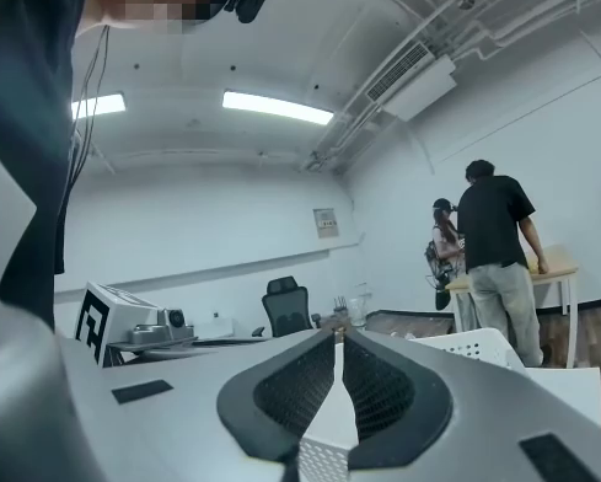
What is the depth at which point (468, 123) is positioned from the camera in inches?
56.52

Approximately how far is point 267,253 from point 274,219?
22.63 inches

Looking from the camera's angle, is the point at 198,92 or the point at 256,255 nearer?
the point at 198,92

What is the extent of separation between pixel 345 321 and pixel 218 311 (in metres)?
1.866

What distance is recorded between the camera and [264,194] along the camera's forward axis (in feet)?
10.065

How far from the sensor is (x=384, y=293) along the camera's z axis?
3.082m

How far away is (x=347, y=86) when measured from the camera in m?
2.078

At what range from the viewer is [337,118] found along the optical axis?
2248 mm

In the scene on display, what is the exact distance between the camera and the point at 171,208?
2518mm

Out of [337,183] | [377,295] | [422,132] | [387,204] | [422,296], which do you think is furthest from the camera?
[337,183]

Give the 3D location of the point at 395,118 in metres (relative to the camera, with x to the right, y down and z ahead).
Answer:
(1.390, -1.919, 2.309)

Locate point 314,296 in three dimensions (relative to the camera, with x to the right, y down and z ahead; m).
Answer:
(0.209, 0.933, 3.037)

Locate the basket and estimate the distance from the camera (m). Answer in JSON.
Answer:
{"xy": [479, 349], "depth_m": 0.218}

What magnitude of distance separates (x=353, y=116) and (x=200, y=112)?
2118 millimetres

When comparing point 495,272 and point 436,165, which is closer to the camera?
point 495,272

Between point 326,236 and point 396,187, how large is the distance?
4.818 feet

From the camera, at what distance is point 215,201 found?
2769 millimetres

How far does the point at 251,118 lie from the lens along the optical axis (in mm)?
2367
